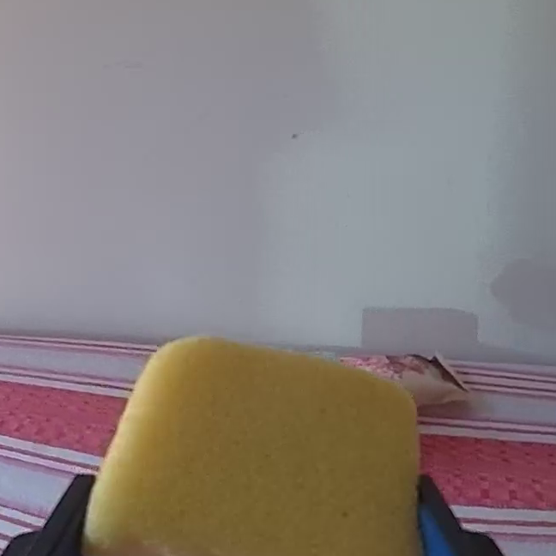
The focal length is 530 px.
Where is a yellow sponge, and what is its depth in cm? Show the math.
Pixel: (254, 469)
Opposite edges: (112, 443), (415, 497)
Apparent span = √((415 − 112)² + (497 − 443)²) = 308 px
True span ≈ 6.2 cm
Distance from the camera = focal length × true span / apparent span = 530 × 6.2 / 308 = 10.7 cm
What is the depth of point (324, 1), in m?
0.25
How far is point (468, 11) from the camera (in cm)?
23.5
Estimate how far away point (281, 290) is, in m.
0.34
